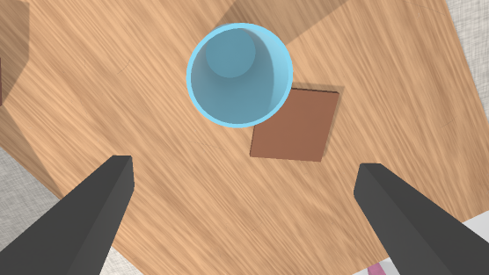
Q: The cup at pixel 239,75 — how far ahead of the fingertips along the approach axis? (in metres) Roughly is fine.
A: The approach depth from the fingertips to the cup at pixel 239,75 is about 0.20 m.
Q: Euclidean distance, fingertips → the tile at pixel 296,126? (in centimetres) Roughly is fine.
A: The separation between the fingertips and the tile at pixel 296,126 measures 22 cm.
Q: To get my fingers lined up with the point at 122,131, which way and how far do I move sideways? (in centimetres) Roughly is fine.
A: Laterally, the point at 122,131 lies away from the gripper tips by 10 cm to the left.
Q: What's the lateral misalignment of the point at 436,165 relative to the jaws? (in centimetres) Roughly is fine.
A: Relative to the jaws, the side-to-side position of the point at 436,165 is 22 cm to the right.
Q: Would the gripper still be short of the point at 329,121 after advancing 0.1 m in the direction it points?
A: Yes
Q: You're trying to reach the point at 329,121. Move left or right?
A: In this image, the point at 329,121 sits on the gripper's right.
